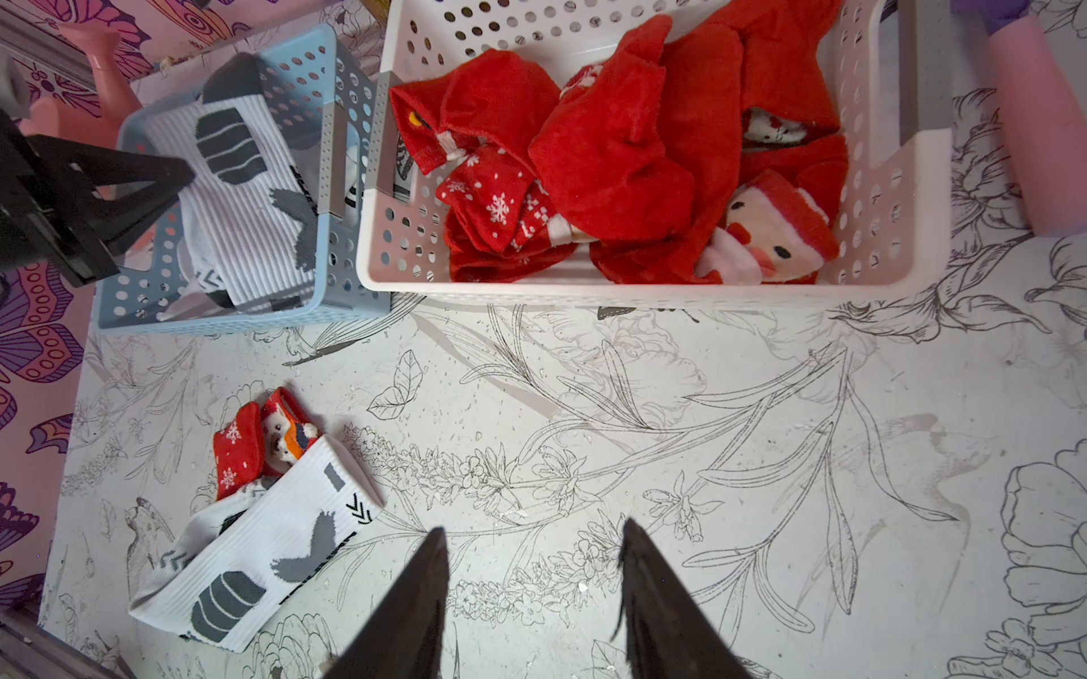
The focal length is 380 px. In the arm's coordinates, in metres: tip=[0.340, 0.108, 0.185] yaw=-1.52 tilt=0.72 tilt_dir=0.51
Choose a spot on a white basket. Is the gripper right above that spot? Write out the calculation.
White basket: pixel (892, 224)
Spot straight below the gripper: (630, 459)
Error right in the picture ≈ 0.123 m
Error up in the picture ≈ 0.106 m
Picture right, in the arm's axes = (cos(yaw), sin(yaw)) = (cos(-1.52), sin(-1.52)) = (0.051, -0.999)
Picture up, in the arm's axes = (-sin(yaw), cos(yaw)) = (0.999, 0.051)
Move = error right × picture right + error up × picture up = 0.123 × (0.051, -0.999) + 0.106 × (0.999, 0.051) = (0.112, -0.117) m
Target = tip + move = (0.340, 0.108) + (0.112, -0.117) = (0.452, -0.009) m
Distance to move = √(0.112² + (-0.117)²) = 0.162 m
Lined up (within 0.02 m)? 0.162 ≥ 0.02, so no
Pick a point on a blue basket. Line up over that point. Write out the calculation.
Blue basket: pixel (341, 97)
Spot straight below the gripper: (630, 459)
Error right in the picture ≈ -0.190 m
Error up in the picture ≈ 0.240 m
Picture right, in the arm's axes = (cos(yaw), sin(yaw)) = (cos(-1.52), sin(-1.52)) = (0.051, -0.999)
Picture up, in the arm's axes = (-sin(yaw), cos(yaw)) = (0.999, 0.051)
Move = error right × picture right + error up × picture up = -0.190 × (0.051, -0.999) + 0.240 × (0.999, 0.051) = (0.230, 0.202) m
Target = tip + move = (0.340, 0.108) + (0.230, 0.202) = (0.570, 0.310) m
Distance to move = √(0.230² + 0.202²) = 0.306 m
Lined up already (within 0.02 m)? 0.306 ≥ 0.02, so no
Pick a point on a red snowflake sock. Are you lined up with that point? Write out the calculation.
Red snowflake sock: pixel (239, 442)
Spot straight below the gripper: (630, 459)
Error right in the picture ≈ -0.357 m
Error up in the picture ≈ -0.003 m
Picture right, in the arm's axes = (cos(yaw), sin(yaw)) = (cos(-1.52), sin(-1.52)) = (0.051, -0.999)
Picture up, in the arm's axes = (-sin(yaw), cos(yaw)) = (0.999, 0.051)
Move = error right × picture right + error up × picture up = -0.357 × (0.051, -0.999) + (-0.003) × (0.999, 0.051) = (-0.021, 0.356) m
Target = tip + move = (0.340, 0.108) + (-0.021, 0.356) = (0.319, 0.464) m
Distance to move = √((-0.021)² + 0.356²) = 0.357 m
Lined up (within 0.02 m)? 0.357 ≥ 0.02, so no
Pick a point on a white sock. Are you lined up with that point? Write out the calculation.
White sock: pixel (221, 600)
Spot straight below the gripper: (630, 459)
Error right in the picture ≈ -0.336 m
Error up in the picture ≈ -0.122 m
Picture right, in the arm's axes = (cos(yaw), sin(yaw)) = (cos(-1.52), sin(-1.52)) = (0.051, -0.999)
Picture up, in the arm's axes = (-sin(yaw), cos(yaw)) = (0.999, 0.051)
Move = error right × picture right + error up × picture up = -0.336 × (0.051, -0.999) + (-0.122) × (0.999, 0.051) = (-0.139, 0.329) m
Target = tip + move = (0.340, 0.108) + (-0.139, 0.329) = (0.201, 0.437) m
Distance to move = √((-0.139)² + 0.329²) = 0.357 m
Lined up (within 0.02 m)? 0.357 ≥ 0.02, so no
